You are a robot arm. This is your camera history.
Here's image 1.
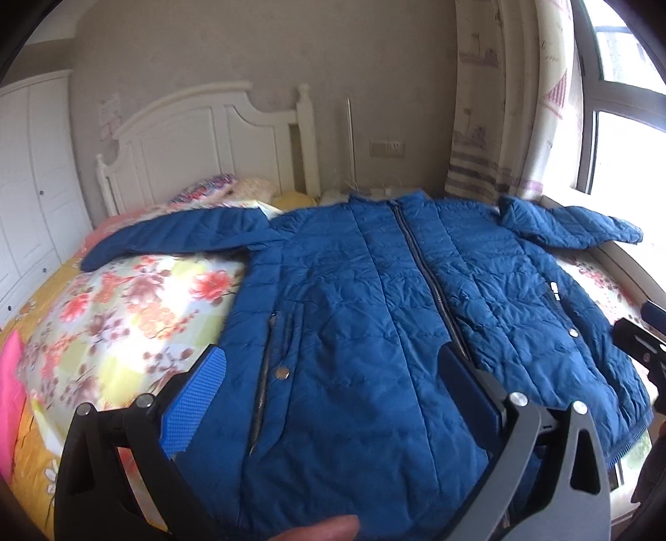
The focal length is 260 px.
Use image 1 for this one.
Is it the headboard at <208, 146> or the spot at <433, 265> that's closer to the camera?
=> spot at <433, 265>
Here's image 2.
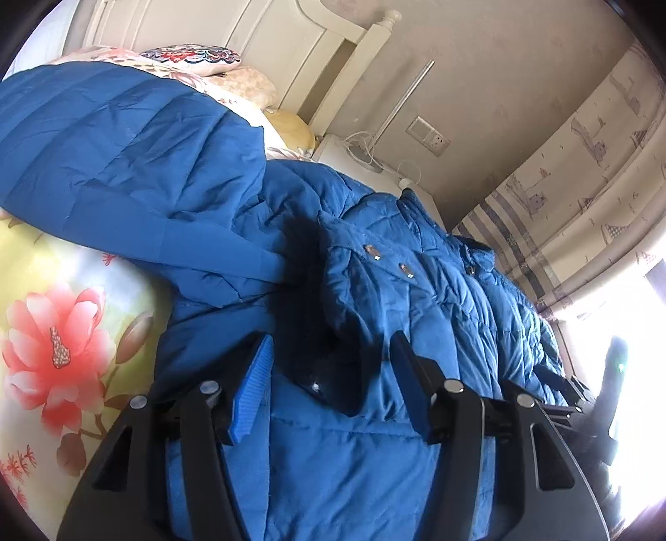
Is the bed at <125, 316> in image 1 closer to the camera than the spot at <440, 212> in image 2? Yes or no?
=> yes
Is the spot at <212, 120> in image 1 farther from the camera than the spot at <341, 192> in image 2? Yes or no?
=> yes
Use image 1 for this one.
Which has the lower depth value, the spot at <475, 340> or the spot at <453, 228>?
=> spot at <475, 340>
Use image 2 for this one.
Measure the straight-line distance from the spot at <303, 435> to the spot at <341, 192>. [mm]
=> 201
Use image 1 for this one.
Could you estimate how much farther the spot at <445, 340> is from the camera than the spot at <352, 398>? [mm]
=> 42
